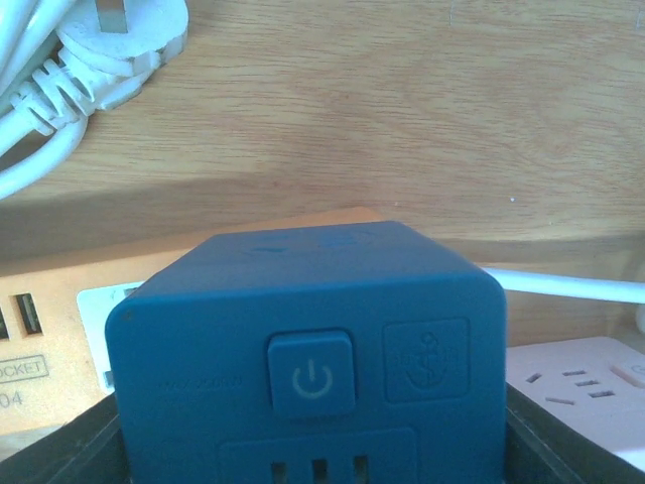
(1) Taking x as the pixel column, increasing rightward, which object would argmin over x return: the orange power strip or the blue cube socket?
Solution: the orange power strip
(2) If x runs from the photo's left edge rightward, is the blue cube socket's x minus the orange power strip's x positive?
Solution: yes
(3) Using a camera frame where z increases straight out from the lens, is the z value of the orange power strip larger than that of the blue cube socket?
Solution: yes
